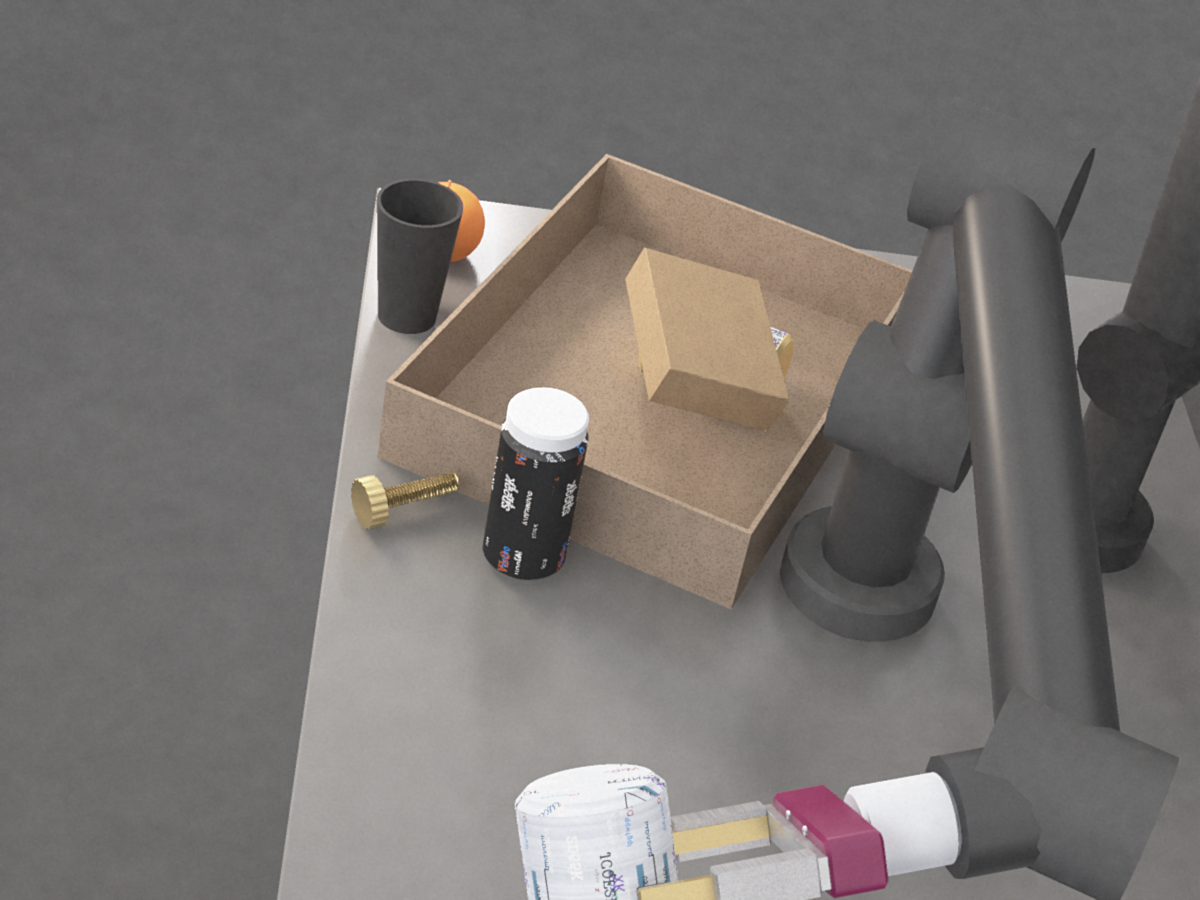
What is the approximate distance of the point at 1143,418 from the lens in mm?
1577

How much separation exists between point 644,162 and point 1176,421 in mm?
1600

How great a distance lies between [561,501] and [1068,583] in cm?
40.9

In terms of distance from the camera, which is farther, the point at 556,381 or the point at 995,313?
the point at 556,381

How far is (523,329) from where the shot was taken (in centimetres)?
180.6

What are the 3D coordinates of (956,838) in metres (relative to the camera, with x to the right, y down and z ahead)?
(0.196, 0.214, 1.178)

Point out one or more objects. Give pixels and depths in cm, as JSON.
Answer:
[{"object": "cup", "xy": [414, 251], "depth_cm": 171.9}, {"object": "bolt", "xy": [382, 499], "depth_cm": 157.0}]

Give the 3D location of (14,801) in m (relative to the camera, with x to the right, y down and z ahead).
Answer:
(-0.601, 0.361, 2.198)

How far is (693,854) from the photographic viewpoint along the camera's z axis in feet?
4.01

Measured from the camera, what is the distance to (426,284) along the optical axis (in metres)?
1.75

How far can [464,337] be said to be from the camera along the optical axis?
172.5 centimetres

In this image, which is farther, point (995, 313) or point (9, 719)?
point (9, 719)

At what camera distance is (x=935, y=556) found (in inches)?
63.47

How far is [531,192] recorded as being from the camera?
3221mm

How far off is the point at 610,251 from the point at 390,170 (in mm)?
1354

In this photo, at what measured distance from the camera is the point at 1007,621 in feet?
4.11

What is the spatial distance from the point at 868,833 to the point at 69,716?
4.463 ft

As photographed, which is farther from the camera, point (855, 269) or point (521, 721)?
point (855, 269)
